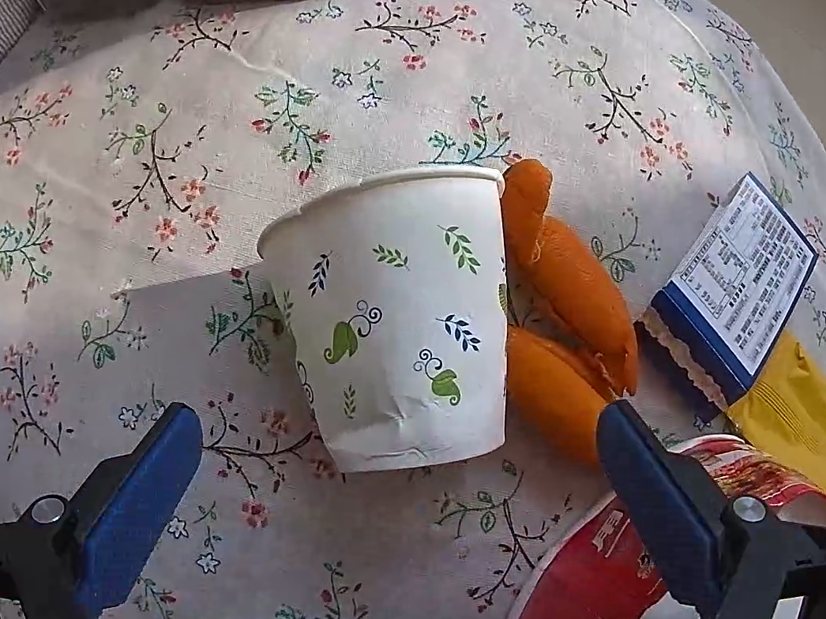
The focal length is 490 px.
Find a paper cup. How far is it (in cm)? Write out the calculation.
Pixel: (386, 275)
Edges: (377, 176), (398, 467)
Size in the image = sqrt((398 - 377)^2 + (467 - 176)^2) = 292 px
Physical size: about 7.8 cm
Depth = focal length * physical size / size in the image = 490 * 7.8 / 292 = 13.1 cm
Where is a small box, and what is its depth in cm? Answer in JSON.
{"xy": [719, 315], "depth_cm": 15.9}
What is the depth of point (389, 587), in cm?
15.2
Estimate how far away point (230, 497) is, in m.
0.16
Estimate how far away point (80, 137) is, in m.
0.20
